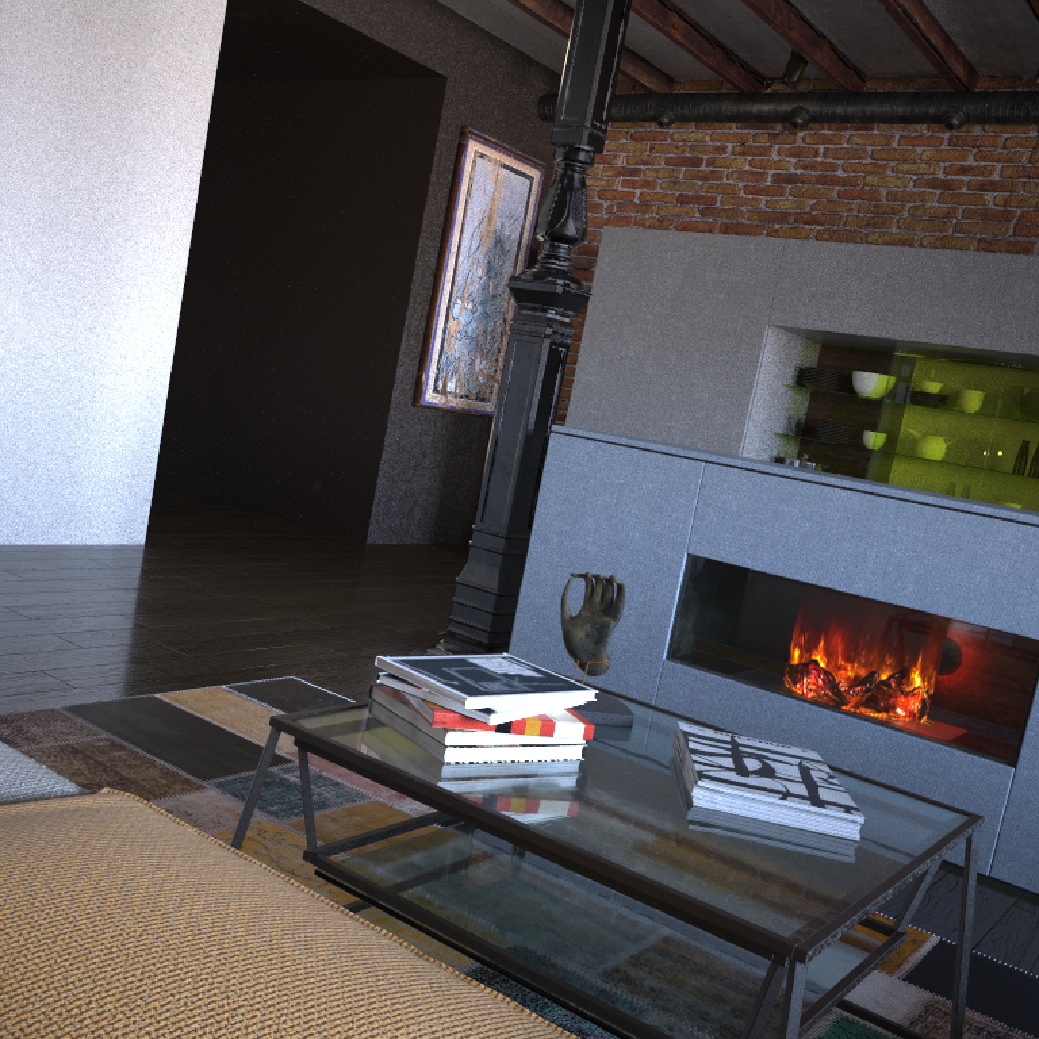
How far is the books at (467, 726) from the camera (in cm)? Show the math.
Edges: (374, 702), (593, 734)
Real size ≈ 32.2 cm
Apparent size = √((593 − 374)² + (734 − 702)²) = 221 px
Focal length ≈ 1200 px
Depth = focal length × real size ÷ apparent size = 1200 × 32.2 ÷ 221 = 174.8 cm
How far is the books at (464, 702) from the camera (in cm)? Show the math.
Edges: (391, 687), (594, 691)
Real size ≈ 29.4 cm
Apparent size = √((594 − 391)² + (691 − 687)²) = 203 px
Depth = focal length × real size ÷ apparent size = 1200 × 29.4 ÷ 203 = 173.8 cm
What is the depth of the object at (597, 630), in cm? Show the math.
Edges: (610, 575), (586, 675)
Real size ≈ 18.2 cm
Apparent size = √((610 − 586)² + (675 − 575)²) = 103 px
Depth = focal length × real size ÷ apparent size = 1200 × 18.2 ÷ 103 = 212.0 cm
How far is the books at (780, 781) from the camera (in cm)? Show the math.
Edges: (681, 770), (862, 814)
Real size ≈ 27.1 cm
Apparent size = √((862 − 681)² + (814 − 770)²) = 186 px
Depth = focal length × real size ÷ apparent size = 1200 × 27.1 ÷ 186 = 174.8 cm
